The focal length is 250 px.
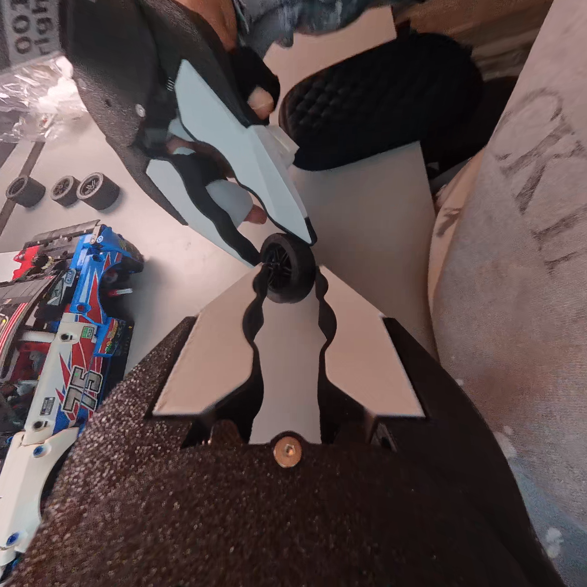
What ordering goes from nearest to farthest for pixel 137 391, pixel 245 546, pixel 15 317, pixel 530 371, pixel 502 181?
pixel 245 546 → pixel 137 391 → pixel 530 371 → pixel 502 181 → pixel 15 317

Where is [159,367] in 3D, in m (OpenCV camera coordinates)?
(-0.041, 0.022, 0.075)

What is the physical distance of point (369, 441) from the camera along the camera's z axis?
6.6 centimetres

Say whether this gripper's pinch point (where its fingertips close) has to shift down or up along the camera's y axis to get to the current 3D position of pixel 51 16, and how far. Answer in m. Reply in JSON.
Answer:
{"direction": "up", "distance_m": 0.115}

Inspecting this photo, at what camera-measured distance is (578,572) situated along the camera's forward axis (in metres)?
0.11

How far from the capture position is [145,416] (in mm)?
62

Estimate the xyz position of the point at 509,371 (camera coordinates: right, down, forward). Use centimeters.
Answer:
(9.6, 3.4, 10.9)

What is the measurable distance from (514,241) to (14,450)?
332 mm

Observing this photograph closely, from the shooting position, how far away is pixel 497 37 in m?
1.13

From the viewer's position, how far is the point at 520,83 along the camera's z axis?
126mm

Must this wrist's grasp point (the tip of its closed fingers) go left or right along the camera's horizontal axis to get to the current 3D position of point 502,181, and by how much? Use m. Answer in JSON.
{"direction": "right", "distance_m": 0.106}

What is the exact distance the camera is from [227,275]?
9.15 inches

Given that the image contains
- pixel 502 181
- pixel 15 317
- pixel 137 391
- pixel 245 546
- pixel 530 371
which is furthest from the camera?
pixel 15 317

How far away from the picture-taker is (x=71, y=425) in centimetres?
19.3

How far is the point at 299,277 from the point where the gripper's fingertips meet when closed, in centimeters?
1.7

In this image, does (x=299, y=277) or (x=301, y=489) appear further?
(x=299, y=277)

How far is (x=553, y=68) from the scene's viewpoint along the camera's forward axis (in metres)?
0.11

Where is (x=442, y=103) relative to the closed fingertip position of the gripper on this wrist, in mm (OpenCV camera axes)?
(128, -148, 58)

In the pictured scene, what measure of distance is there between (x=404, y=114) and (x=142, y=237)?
0.962 feet

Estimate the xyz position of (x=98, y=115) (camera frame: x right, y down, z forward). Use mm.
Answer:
(-115, -105, 146)

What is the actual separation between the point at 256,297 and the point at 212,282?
0.468 ft

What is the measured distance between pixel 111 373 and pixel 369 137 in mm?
316

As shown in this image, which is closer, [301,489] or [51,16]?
[301,489]

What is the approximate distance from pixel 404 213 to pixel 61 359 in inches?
11.80

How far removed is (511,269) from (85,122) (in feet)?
2.00

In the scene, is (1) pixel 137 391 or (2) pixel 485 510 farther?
(1) pixel 137 391

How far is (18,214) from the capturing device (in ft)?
1.24
